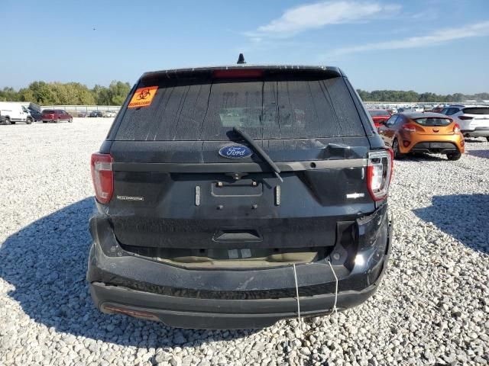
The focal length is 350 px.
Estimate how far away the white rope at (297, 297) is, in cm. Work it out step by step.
Endpoints: (295, 263), (299, 328)
Physical size: about 36.8 cm
Apparent size = sqrt((299 - 295)^2 + (328 - 263)^2) = 65 px
Depth = focal length * physical size / apparent size = 350 * 36.8 / 65 = 198.2 cm
